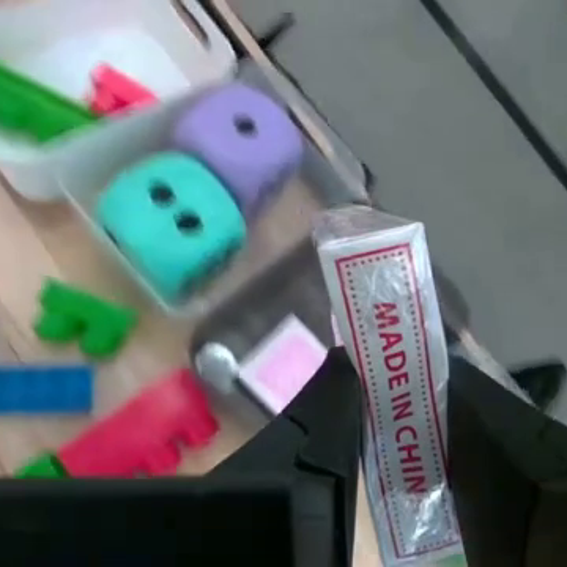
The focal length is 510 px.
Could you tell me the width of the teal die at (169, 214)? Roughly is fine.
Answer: It's about 9 centimetres across.
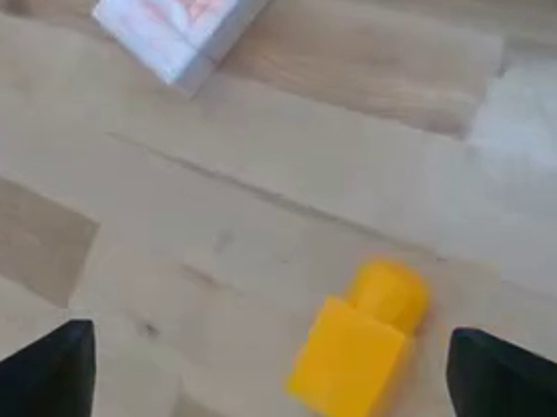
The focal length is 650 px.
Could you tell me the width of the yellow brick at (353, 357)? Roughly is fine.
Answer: It's about 3 centimetres across.
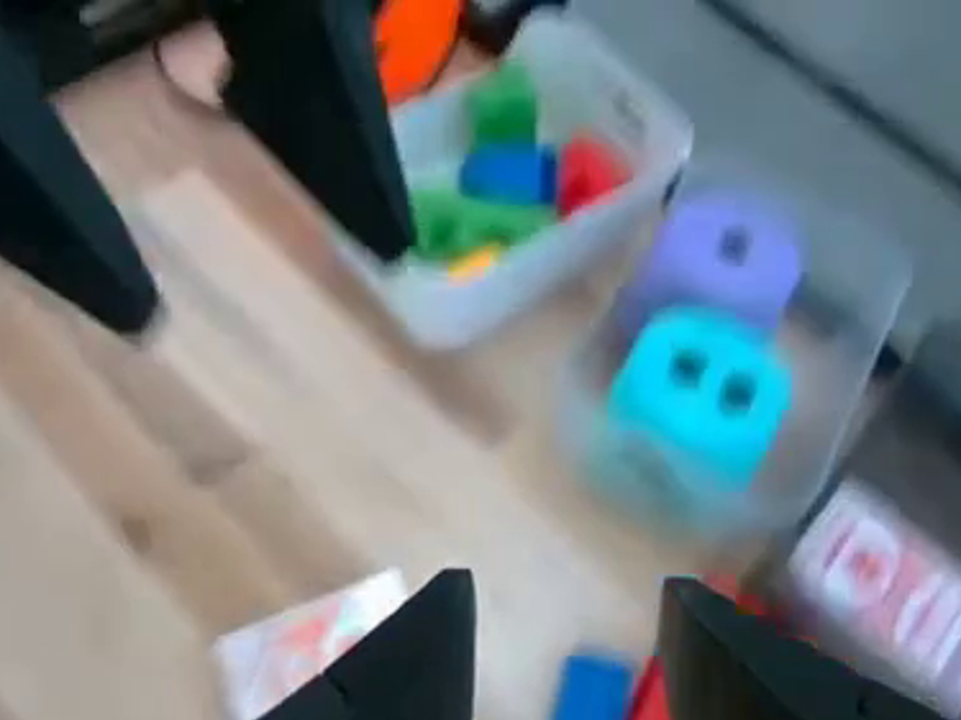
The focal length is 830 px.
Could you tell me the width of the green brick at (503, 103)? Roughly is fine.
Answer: It's about 4 centimetres across.
